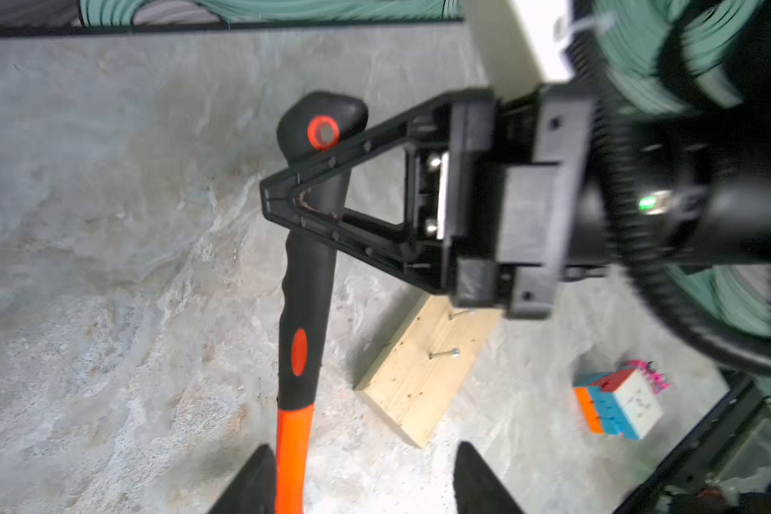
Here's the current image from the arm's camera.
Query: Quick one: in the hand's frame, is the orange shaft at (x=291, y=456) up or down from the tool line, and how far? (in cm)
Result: 7.1 cm down
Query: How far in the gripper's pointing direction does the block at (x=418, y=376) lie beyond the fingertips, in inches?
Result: 7.1 in
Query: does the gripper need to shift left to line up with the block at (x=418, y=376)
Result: No
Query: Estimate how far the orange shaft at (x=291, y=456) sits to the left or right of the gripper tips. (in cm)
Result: 3.8 cm left
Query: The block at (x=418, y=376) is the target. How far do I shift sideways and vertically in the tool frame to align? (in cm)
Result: 5.5 cm right, 14.5 cm down
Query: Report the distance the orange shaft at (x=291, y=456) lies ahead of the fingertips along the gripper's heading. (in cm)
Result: 4.9 cm
